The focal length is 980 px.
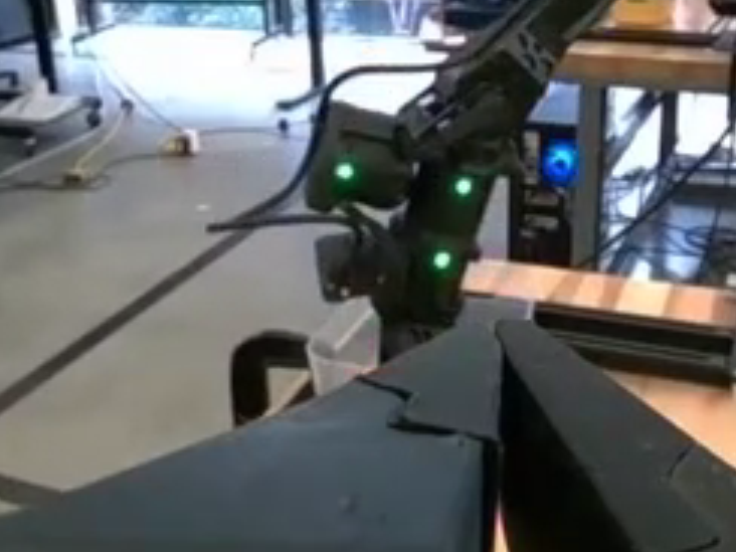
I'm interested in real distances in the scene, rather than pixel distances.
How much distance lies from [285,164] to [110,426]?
6.302ft

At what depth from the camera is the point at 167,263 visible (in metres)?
3.118

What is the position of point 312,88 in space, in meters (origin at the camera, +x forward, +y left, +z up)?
(4.728, 0.271, 0.914)

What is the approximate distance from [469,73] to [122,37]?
5354 millimetres

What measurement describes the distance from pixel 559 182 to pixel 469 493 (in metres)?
2.718

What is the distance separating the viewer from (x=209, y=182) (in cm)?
381.1

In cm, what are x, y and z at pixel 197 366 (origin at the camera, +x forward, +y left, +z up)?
(252.2, 43.1, -22.6)

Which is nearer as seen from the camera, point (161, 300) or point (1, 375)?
point (1, 375)

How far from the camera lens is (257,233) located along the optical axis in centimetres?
333.0

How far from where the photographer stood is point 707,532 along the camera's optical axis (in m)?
0.062

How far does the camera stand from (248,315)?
2.780 meters

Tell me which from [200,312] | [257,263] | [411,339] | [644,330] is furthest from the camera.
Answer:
[257,263]

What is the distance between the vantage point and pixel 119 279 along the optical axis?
3035 mm

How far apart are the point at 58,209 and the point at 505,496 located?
3730 millimetres

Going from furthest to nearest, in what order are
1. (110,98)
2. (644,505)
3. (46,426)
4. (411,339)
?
(110,98) → (46,426) → (411,339) → (644,505)

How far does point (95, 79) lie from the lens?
501.9cm

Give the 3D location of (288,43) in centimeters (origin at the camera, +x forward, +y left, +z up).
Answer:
(538.6, 44.5, 129.7)

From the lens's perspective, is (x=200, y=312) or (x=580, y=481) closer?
(x=580, y=481)

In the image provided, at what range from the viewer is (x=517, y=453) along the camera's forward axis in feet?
0.289

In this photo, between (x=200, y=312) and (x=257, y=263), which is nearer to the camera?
(x=200, y=312)

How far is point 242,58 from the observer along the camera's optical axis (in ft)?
17.300

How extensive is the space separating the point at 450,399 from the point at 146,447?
221.1cm

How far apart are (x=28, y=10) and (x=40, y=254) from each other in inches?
81.78
